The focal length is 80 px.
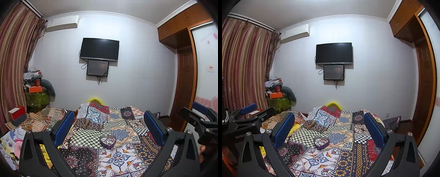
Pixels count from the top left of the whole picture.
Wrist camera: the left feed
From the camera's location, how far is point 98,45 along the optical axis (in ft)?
4.801

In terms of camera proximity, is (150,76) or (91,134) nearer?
(91,134)

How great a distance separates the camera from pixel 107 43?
58.09 inches

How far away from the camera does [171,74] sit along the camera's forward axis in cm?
179.0

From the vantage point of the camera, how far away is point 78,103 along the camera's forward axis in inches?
64.66

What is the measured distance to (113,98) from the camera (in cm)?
170.8

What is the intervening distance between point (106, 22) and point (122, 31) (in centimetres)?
42.8

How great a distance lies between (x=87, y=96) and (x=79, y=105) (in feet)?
0.953

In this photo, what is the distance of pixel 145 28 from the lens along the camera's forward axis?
1561 millimetres

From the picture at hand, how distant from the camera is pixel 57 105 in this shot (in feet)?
5.218

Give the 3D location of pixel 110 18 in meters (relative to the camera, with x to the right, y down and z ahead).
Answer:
(0.024, -1.609, 1.450)

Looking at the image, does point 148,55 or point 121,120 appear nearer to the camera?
point 121,120

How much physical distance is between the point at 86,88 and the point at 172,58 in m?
2.371

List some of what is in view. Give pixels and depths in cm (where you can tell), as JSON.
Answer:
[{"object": "green stand", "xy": [37, 99]}, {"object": "curtain", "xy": [12, 68]}, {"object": "purple heart-shaped box", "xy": [108, 141], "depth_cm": 42.7}, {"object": "TV", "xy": [99, 49], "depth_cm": 147.8}, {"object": "red box", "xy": [17, 114]}, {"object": "wooden wardrobe", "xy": [188, 81]}]

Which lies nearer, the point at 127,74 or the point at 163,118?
the point at 127,74

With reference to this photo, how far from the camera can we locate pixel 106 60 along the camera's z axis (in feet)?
5.060

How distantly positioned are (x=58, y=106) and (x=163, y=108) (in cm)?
261.5

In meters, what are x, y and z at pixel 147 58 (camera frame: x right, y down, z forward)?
(0.853, -0.668, 1.664)
